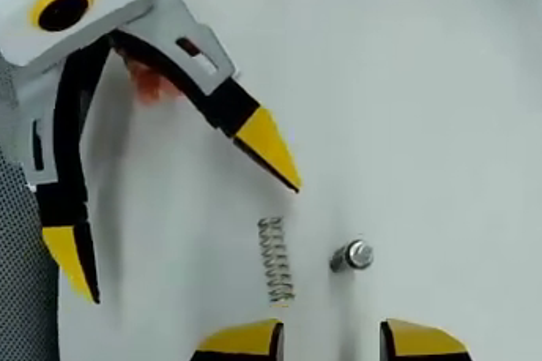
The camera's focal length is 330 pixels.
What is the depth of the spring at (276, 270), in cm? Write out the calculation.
True span ≈ 5.7 cm
Opposite edges: (268, 217), (282, 306)
Span in the image = √((282 - 268)² + (306 - 217)²) = 90 px
Depth = focal length × true span / span in the image = 330 × 5.7 / 90 = 20.9 cm
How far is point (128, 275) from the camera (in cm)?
19.0
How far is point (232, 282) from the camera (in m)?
0.20
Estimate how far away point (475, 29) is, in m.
0.30
